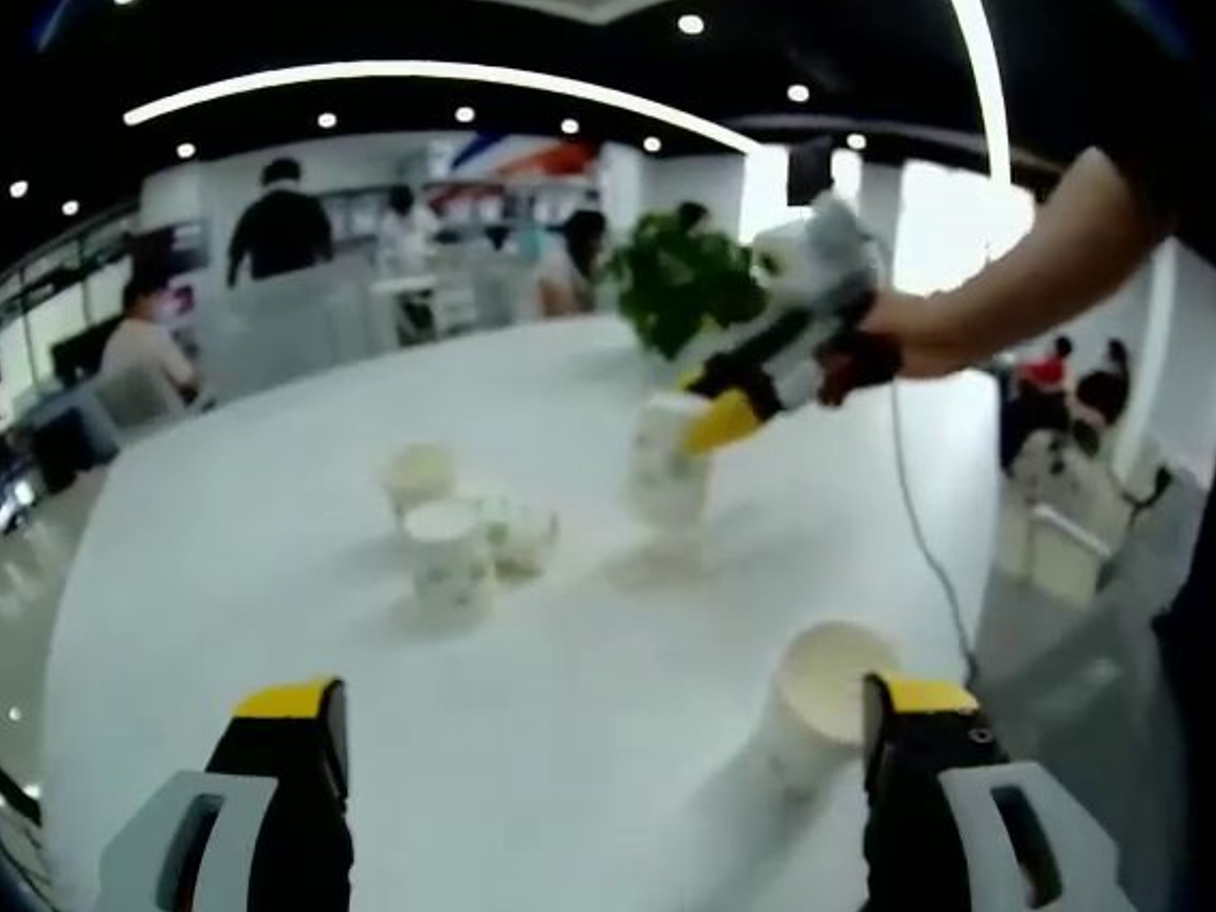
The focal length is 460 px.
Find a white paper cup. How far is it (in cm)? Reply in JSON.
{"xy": [445, 533], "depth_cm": 29.1}
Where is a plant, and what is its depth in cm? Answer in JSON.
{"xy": [683, 280], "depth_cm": 63.9}
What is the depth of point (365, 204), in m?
3.583
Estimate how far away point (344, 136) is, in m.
3.086
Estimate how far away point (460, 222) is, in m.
4.192
